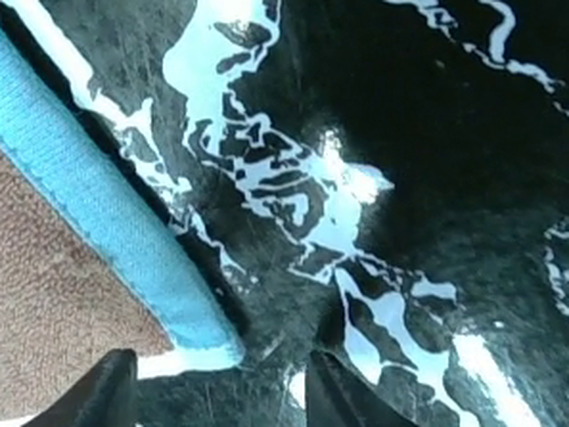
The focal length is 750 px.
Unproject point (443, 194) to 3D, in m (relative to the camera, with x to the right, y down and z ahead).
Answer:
(0.026, -0.003, 0.125)

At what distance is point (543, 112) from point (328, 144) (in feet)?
0.107

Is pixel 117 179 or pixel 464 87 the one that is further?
pixel 117 179

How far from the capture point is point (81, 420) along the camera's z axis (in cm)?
10.0

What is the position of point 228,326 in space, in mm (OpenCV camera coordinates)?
(-12, 24, 155)

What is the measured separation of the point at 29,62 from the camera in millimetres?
128

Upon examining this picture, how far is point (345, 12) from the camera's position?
0.111 meters

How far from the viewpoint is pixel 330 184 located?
0.422 ft

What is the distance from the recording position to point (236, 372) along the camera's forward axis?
164mm

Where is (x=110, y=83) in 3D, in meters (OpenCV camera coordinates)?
(-0.030, -0.022, 0.127)

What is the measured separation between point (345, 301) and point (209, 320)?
0.096 feet

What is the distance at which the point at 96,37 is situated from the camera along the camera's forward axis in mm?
122

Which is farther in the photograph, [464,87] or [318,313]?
[318,313]

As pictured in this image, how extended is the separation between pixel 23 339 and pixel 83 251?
0.039 m

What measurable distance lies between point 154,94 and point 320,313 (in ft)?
0.174

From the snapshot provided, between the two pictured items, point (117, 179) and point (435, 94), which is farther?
point (117, 179)

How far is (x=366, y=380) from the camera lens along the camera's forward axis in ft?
0.509

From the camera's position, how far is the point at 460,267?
133 mm

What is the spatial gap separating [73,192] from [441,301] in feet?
0.234

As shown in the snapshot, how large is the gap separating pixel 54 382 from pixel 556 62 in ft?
0.448

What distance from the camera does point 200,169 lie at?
0.133 m
